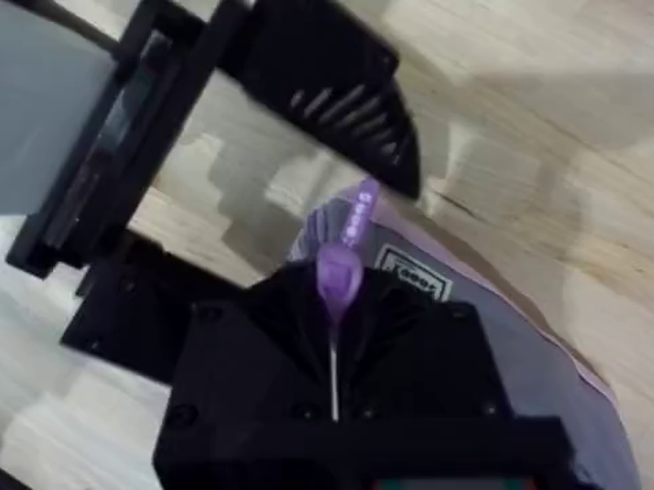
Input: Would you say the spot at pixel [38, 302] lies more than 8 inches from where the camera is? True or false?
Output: True.
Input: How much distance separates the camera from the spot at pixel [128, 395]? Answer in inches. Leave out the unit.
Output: 15.0
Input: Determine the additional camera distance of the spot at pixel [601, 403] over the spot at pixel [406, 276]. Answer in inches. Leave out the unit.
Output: 1.6
